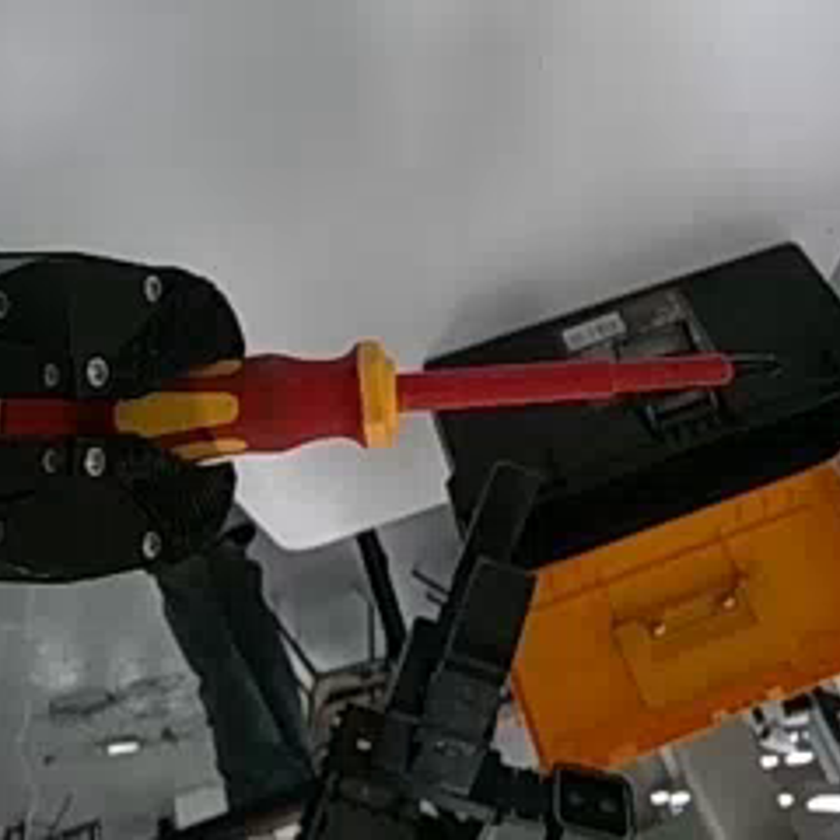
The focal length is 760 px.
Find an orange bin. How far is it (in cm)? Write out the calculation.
Location: (726, 607)
Opposite edges: (668, 523), (742, 708)
Size in pixels = sqrt((742 - 668)**2 + (708 - 523)**2) = 199 px
Real size ~ 17.4 cm
Depth = focal length * real size / size in pixels = 760 * 17.4 / 199 = 66.5 cm
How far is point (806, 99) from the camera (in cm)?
48.6
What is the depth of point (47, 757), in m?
3.903
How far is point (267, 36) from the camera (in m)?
0.328
